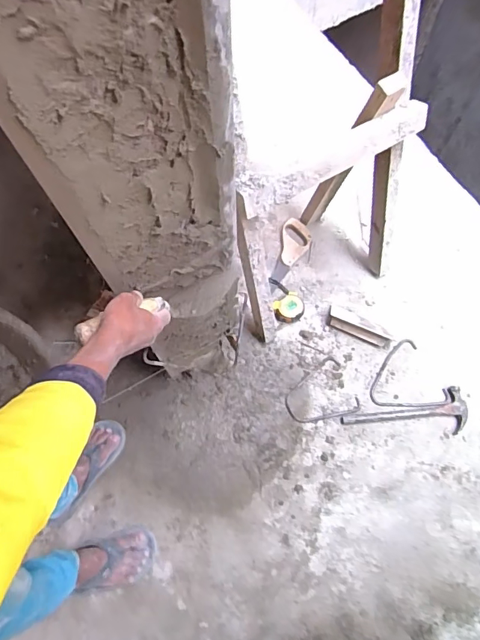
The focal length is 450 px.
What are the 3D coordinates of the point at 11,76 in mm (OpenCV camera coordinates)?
(-155, -165, 302)

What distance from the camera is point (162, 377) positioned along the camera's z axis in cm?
121.2

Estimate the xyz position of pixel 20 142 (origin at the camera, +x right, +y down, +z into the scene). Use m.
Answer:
(-0.171, -0.137, 0.345)

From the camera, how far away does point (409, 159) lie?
4.490ft

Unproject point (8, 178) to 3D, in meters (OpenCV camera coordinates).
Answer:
(-0.723, -0.443, 1.392)

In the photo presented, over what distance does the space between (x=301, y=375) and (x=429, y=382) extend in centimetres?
34.0

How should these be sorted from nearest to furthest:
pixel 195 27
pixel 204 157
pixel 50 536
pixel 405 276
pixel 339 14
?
pixel 195 27, pixel 204 157, pixel 50 536, pixel 405 276, pixel 339 14

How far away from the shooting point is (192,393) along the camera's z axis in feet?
3.902

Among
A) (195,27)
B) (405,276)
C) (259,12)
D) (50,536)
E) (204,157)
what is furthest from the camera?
(259,12)

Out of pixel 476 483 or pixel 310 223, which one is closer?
pixel 476 483

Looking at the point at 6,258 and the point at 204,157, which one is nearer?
the point at 204,157

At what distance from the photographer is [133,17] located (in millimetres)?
323

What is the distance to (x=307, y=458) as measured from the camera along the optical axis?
44.32 inches

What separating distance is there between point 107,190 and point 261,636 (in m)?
0.997

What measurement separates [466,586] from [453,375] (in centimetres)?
49.7

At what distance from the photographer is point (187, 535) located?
3.492 feet

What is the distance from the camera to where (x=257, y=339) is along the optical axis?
4.047 feet

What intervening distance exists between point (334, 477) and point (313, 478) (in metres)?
0.054

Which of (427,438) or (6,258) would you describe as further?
(6,258)

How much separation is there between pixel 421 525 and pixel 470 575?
0.138m

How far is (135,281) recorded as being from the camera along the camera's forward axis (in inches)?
24.07

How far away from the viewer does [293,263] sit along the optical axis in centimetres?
130.3

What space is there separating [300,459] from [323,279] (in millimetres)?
506
